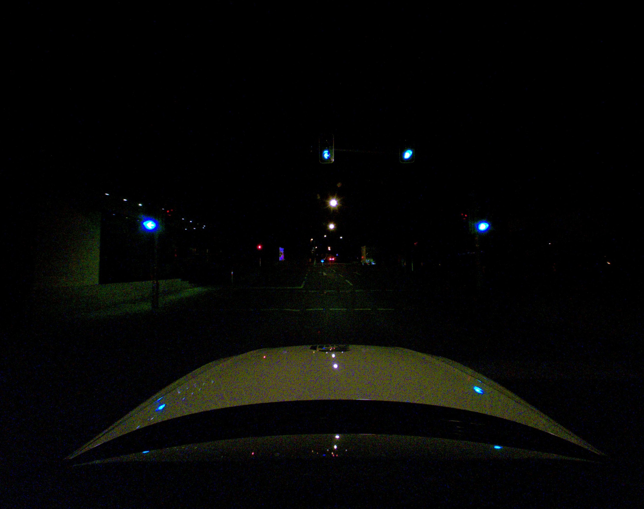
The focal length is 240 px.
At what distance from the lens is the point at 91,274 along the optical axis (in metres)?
6.83

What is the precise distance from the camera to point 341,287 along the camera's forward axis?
39.7ft

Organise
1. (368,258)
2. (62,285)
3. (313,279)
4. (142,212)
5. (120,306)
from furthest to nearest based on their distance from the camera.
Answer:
(368,258)
(313,279)
(142,212)
(120,306)
(62,285)

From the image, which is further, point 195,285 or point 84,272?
point 195,285

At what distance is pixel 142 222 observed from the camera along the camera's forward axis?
780cm

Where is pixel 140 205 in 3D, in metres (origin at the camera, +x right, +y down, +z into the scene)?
(-5.78, -1.47, 7.51)

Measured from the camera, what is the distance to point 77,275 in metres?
6.48

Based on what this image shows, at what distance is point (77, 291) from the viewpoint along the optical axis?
6.44 metres

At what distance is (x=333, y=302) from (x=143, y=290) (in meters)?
6.88

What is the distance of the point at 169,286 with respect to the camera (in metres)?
10.1

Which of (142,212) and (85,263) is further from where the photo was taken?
(142,212)

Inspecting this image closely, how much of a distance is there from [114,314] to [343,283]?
10.2 meters

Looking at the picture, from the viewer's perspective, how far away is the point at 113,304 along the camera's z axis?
7471mm

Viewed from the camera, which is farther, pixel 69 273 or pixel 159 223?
pixel 159 223

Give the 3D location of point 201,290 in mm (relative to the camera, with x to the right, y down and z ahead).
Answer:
(-5624, 1671, 10818)

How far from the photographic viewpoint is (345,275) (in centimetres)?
1931

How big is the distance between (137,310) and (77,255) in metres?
2.08

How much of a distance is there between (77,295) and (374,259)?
1100 inches

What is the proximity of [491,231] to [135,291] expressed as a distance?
32223mm

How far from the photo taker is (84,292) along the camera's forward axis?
261 inches

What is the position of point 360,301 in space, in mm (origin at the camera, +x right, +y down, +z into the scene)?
(1174, 1657, 8301)

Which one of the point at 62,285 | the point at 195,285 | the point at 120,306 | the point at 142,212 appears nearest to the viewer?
the point at 62,285

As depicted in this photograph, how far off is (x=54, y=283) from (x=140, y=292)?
271 centimetres
